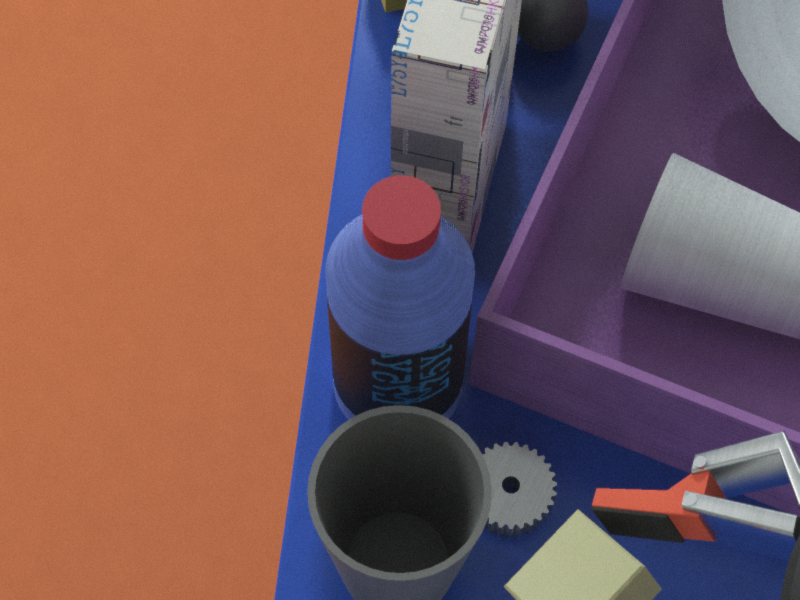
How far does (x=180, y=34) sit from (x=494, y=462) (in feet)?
4.12

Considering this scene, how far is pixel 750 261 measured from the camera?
720 mm

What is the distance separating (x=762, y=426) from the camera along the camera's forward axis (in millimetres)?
671

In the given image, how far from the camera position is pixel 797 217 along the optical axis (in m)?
0.73

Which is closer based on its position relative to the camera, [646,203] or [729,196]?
[729,196]

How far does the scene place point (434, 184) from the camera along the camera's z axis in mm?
710

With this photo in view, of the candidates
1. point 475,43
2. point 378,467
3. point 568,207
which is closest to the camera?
point 475,43

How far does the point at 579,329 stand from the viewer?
2.525 ft

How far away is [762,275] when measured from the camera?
28.34 inches

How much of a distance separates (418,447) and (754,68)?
0.870 feet

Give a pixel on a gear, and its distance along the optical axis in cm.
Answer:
(527, 485), 72.3 cm

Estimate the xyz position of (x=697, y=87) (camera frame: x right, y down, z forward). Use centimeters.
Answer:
(15.4, -11.0, 83.1)

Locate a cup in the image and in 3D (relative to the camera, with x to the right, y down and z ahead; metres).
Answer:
(399, 502), at (0.000, 0.091, 0.718)

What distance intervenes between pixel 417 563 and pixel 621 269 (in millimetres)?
179

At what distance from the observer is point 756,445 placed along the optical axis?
56.7 centimetres

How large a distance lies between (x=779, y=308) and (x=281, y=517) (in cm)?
97.1

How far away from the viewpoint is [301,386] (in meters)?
1.69

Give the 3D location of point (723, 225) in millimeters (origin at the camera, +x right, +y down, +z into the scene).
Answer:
(146, -34, 722)

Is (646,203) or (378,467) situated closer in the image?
(378,467)
